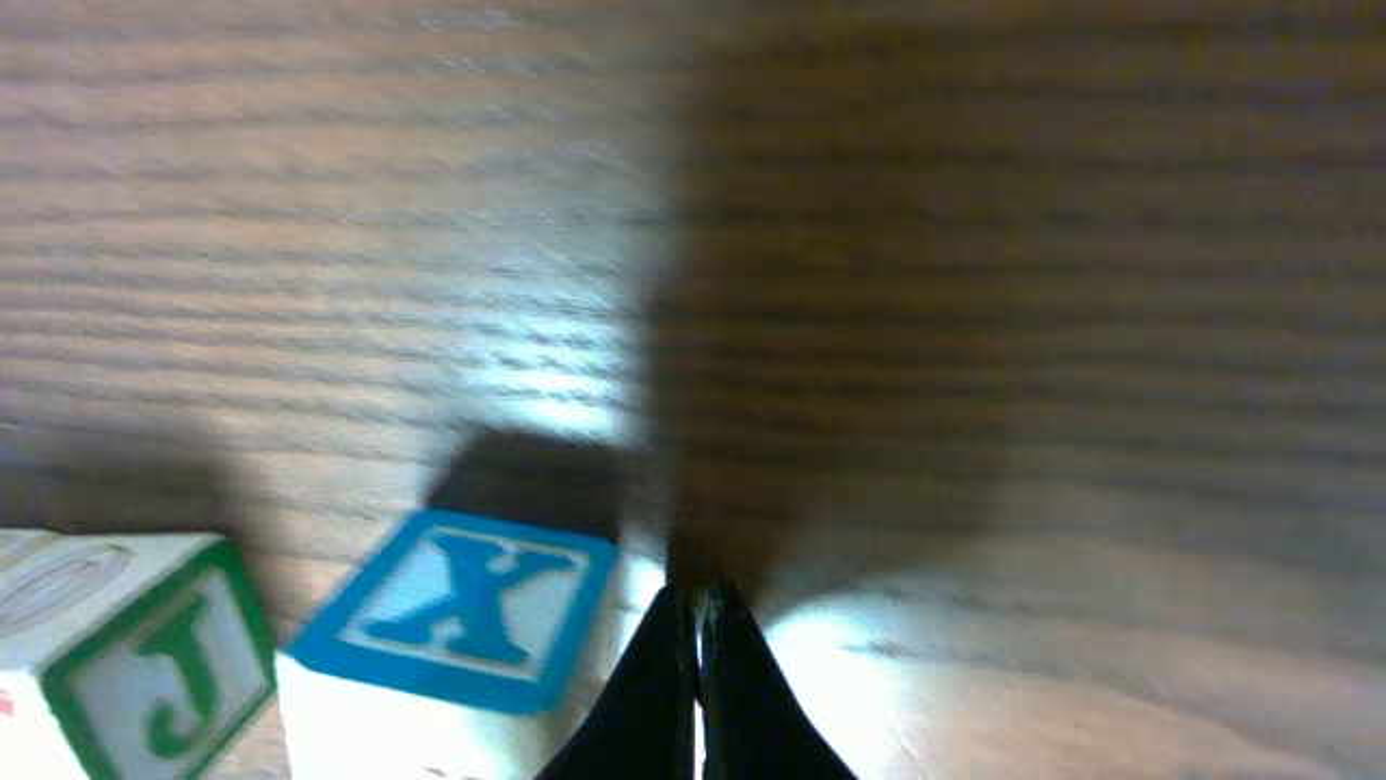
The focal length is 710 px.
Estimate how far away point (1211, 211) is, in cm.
6.9
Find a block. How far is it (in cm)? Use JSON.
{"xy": [425, 668], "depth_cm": 7.5}
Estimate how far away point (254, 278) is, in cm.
9.0
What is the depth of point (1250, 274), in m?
0.07
